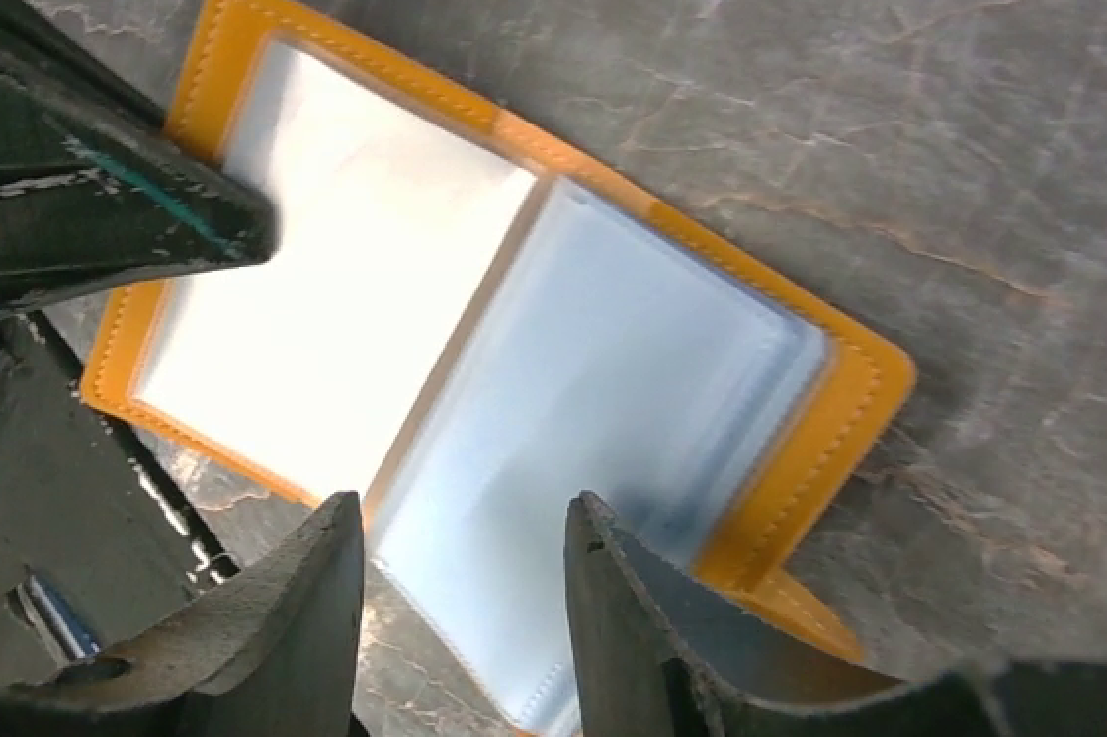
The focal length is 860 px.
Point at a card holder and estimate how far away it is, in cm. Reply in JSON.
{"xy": [817, 408], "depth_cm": 14.2}
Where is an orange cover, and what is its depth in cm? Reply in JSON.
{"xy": [252, 18], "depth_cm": 16.6}
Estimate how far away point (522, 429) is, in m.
0.17
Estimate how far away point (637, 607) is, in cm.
9.2
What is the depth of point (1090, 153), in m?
0.14
